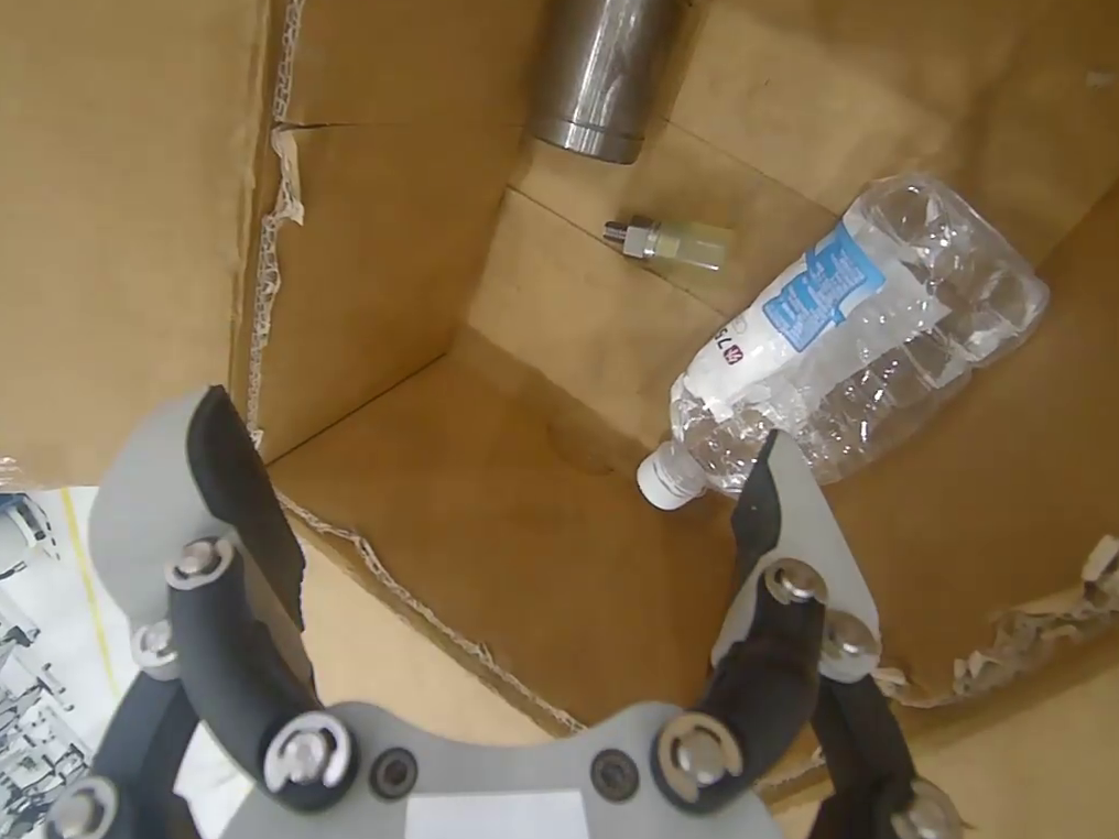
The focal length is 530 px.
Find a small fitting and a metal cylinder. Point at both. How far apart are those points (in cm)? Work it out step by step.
Small fitting: pixel (669, 240), depth ≈ 24.3 cm
Metal cylinder: pixel (608, 47), depth ≈ 19.2 cm
Gap across the image ≈ 6.7 cm
Depth gap = 24.3 - 19.2 = 5.1 cm
Straight-line distance = √(gap across the image² + depth gap²) = √(6.7² + 5.1²) = 8.4 cm
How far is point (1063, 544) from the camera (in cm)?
12.6
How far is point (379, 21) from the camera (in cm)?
14.3
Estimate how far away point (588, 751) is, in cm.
6.1
